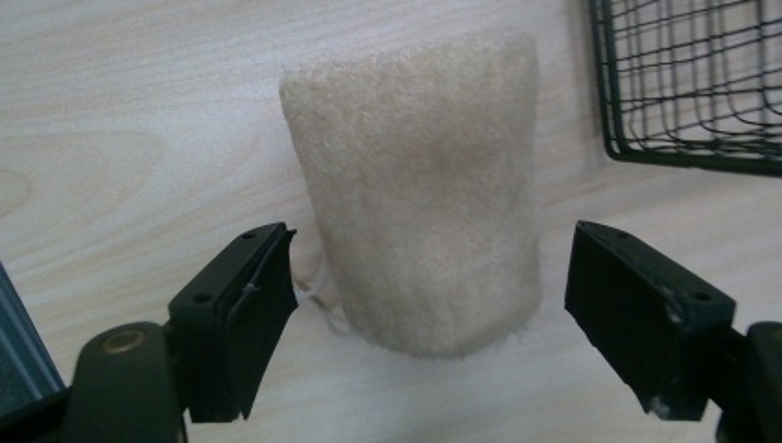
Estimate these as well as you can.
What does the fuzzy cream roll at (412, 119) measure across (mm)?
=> I'd put it at 53 mm.
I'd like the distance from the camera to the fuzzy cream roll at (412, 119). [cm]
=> It's about 8.3 cm away.
